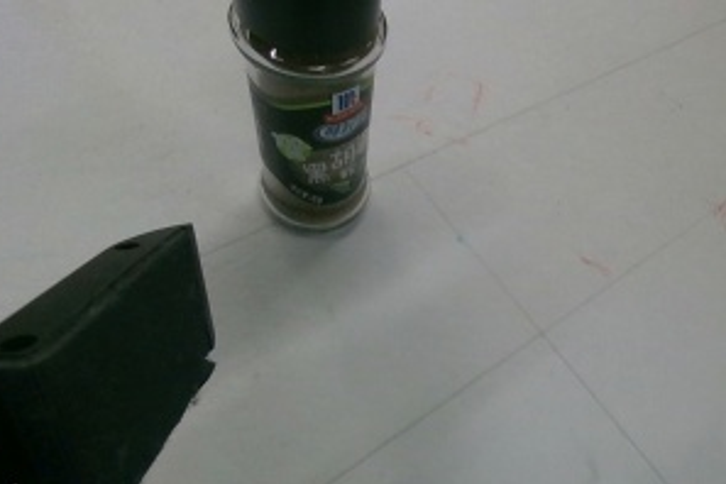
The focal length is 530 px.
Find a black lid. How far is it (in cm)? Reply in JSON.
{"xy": [306, 28], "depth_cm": 13.1}
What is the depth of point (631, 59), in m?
0.288
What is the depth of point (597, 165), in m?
0.245
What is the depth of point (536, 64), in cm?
27.2
